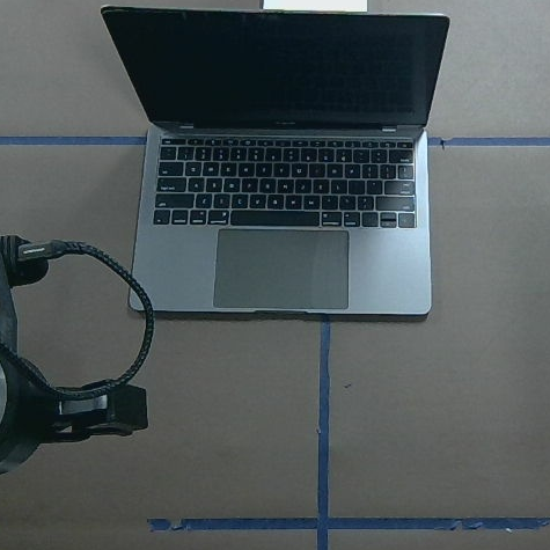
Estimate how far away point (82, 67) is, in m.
0.931
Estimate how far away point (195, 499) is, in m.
0.764
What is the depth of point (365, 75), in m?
0.922
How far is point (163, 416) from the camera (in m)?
0.791
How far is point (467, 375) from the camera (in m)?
0.806
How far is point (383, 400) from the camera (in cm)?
79.8
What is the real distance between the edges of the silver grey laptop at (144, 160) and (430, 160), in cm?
31.3
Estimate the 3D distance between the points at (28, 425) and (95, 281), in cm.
38.1
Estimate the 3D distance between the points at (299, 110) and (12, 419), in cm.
52.6
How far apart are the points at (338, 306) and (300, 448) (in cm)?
14.5
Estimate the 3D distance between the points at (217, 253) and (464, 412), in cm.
29.9
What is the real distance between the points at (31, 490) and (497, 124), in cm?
60.8
